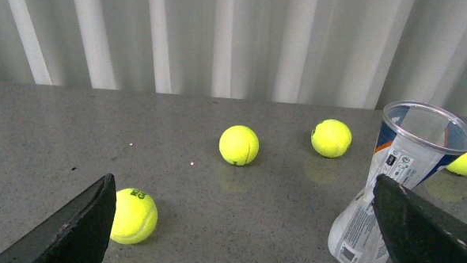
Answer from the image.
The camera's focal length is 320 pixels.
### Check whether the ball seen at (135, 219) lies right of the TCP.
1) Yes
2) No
2

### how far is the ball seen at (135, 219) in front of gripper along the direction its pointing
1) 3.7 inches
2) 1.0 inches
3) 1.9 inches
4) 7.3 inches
4

